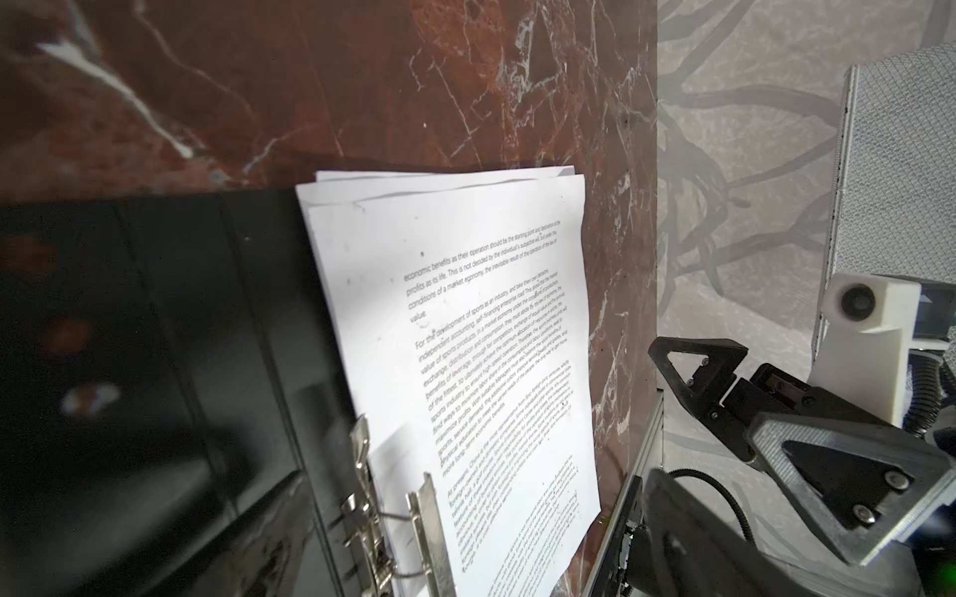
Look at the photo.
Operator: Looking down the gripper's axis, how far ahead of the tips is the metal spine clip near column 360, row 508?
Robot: about 19 mm
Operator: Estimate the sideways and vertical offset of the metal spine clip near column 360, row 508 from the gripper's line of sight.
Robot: left by 43 mm / down by 36 mm
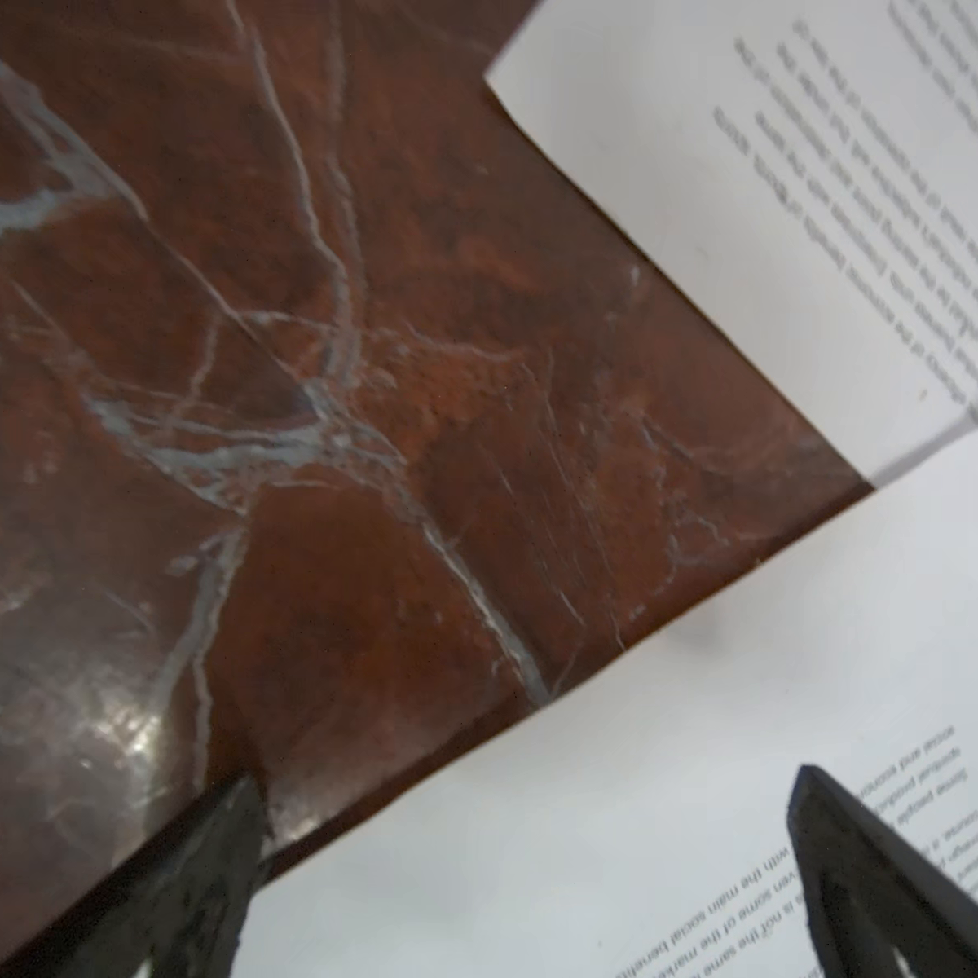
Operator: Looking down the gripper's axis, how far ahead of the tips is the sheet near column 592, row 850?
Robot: about 9 mm
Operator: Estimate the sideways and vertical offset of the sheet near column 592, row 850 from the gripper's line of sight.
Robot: right by 16 mm / down by 27 mm
